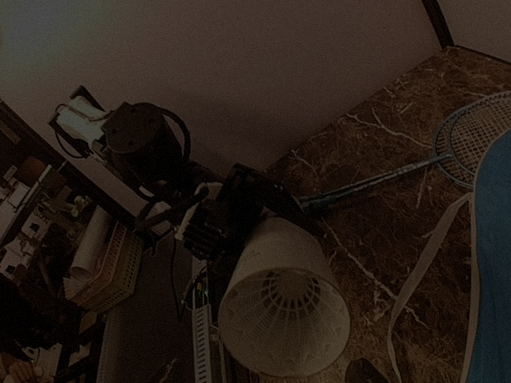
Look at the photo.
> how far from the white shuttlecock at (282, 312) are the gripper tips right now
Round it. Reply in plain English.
From the end effector fingertips to the white shuttlecock at (282, 312) it is 9 cm.
